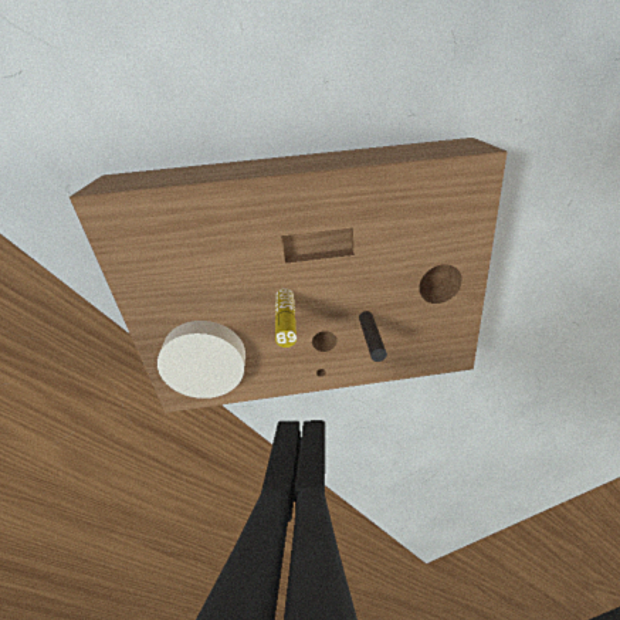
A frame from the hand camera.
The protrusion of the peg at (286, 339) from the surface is 3.2 cm.
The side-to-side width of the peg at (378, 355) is 0.7 cm.
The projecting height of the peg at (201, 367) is 1.0 cm.
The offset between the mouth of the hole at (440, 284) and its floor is 1.6 cm.
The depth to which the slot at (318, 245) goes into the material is 0.7 cm.
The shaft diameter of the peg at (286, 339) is 0.8 cm.
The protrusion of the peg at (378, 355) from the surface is 2.9 cm.
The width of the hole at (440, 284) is 2.0 cm.
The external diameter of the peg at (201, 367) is 3.7 cm.
